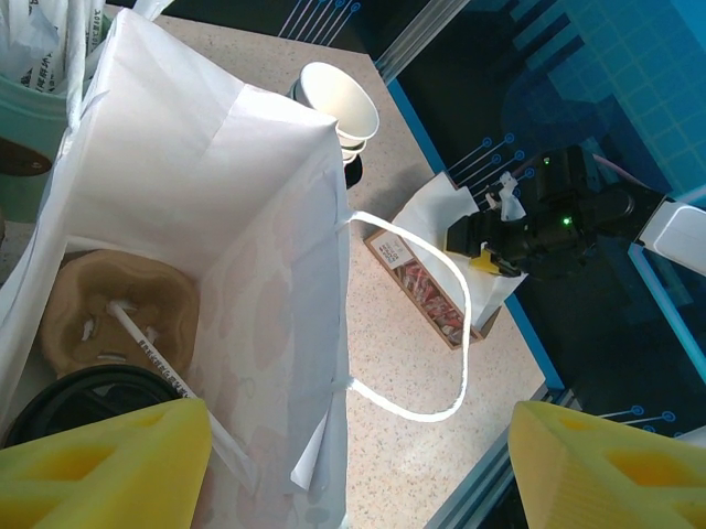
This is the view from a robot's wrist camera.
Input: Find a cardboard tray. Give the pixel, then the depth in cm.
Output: (111, 293), 36.1 centimetres
